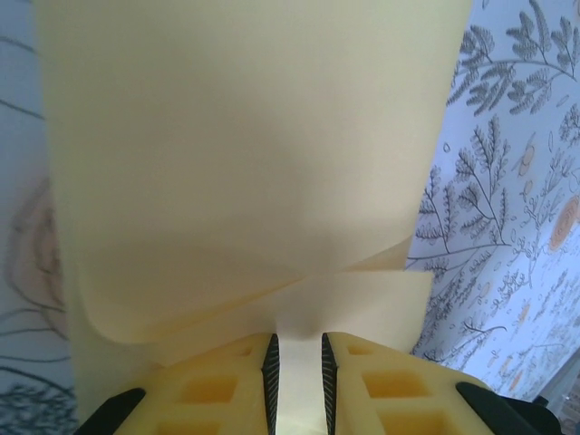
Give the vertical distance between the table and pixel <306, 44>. 0.000 m.
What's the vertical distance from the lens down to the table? 0.061 m.
